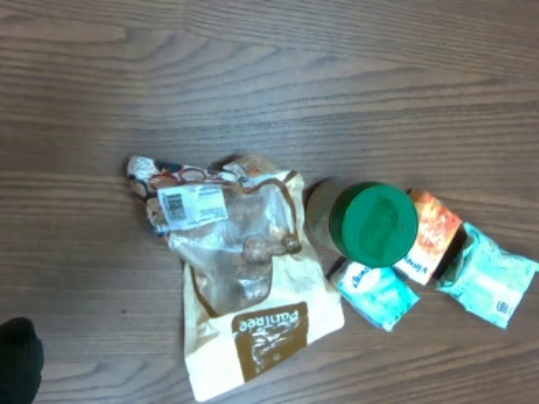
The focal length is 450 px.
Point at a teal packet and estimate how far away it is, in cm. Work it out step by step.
Location: (487, 276)
Opposite edges: (467, 309), (501, 249)
Apparent size = √((501 - 467)² + (309 - 249)²) = 69 px
Physical size ≈ 7.0 cm
Depth = focal length × physical size / apparent size = 450 × 7.0 / 69 = 45.7 cm
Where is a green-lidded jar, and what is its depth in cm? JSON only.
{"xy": [363, 220], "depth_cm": 33.7}
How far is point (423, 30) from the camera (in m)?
0.427
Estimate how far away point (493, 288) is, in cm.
44.5
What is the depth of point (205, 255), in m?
0.371
